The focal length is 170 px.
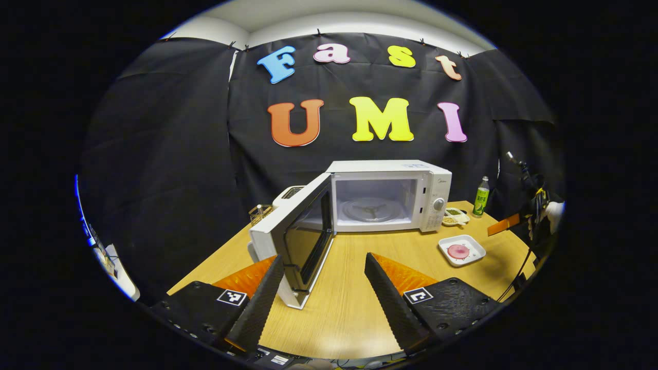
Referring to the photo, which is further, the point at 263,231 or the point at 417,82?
the point at 417,82

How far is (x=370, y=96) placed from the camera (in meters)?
0.737

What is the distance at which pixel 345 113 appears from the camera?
2.519 ft

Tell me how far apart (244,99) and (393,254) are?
109.6cm

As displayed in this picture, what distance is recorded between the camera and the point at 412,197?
0.493 m

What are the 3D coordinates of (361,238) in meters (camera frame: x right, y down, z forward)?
(0.110, 0.186, 0.498)

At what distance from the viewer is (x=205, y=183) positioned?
0.679 m

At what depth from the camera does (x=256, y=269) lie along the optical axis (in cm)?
10.9

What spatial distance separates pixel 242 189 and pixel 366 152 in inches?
28.43

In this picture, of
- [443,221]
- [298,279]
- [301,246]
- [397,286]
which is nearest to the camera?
[397,286]

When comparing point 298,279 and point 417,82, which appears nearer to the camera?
point 298,279

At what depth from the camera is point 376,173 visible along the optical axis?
1.464ft

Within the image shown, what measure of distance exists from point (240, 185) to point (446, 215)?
1.047 m

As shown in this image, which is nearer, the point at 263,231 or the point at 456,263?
the point at 263,231

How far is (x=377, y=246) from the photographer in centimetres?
44.7

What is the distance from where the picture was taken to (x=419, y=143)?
0.757 m

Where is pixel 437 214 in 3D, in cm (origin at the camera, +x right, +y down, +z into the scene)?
(35.2, 9.7, 43.7)

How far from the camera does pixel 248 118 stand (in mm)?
770

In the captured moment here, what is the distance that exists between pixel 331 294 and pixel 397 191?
0.510 m

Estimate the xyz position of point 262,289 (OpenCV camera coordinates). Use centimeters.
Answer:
(-4.3, 7.7, 8.4)

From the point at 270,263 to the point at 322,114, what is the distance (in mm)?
825

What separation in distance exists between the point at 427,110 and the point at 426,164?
0.486 m

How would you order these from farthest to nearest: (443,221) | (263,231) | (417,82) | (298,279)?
(417,82)
(443,221)
(298,279)
(263,231)
